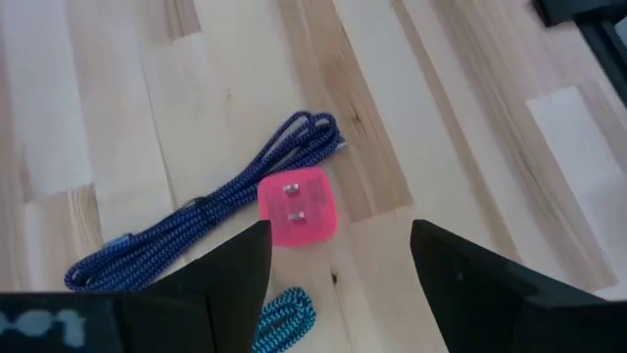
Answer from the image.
Q1. Is the camera more than 0.1 meters away from pixel <63, 43>? Format: JSON
A1. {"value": true}

Q2. Is the camera more than 0.3 meters away from pixel <582, 276>? Format: JSON
A2. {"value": false}

Q3. Is the camera more than 0.12 meters away from pixel <344, 226>? Format: JSON
A3. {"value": true}

